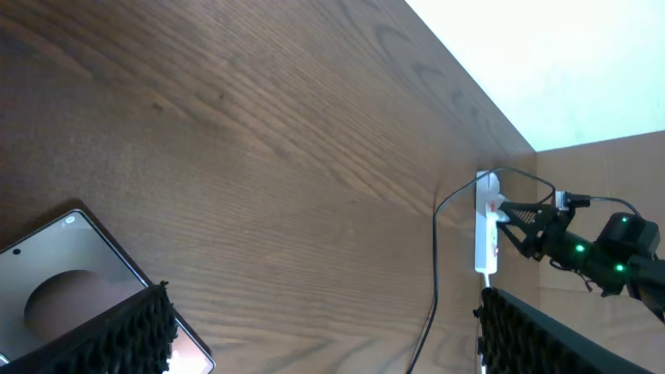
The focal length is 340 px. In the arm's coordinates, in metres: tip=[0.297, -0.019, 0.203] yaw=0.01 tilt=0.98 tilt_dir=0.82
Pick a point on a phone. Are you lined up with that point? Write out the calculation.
Phone: pixel (70, 274)
Where the gripper would land if lowered vertically: (122, 270)
Offset right in the image ~ -0.030 m
Offset up in the image ~ -0.003 m
Image right, in the arm's axes = (cos(yaw), sin(yaw)) = (cos(0.01), sin(0.01)) = (1.000, 0.010)
Image up, in the arm's axes = (-sin(yaw), cos(yaw)) = (-0.010, 1.000)
Move = offset right * image right + offset up * image up = -0.030 * (1.000, 0.010) + (-0.003) * (-0.010, 1.000) = (-0.030, -0.003) m
Target = tip + move = (0.297, -0.019) + (-0.030, -0.003) = (0.267, -0.022) m
Length of the move = sqrt((-0.030)**2 + (-0.003)**2) = 0.030 m
Lined up (within 0.02 m)? 0.030 >= 0.02, so no
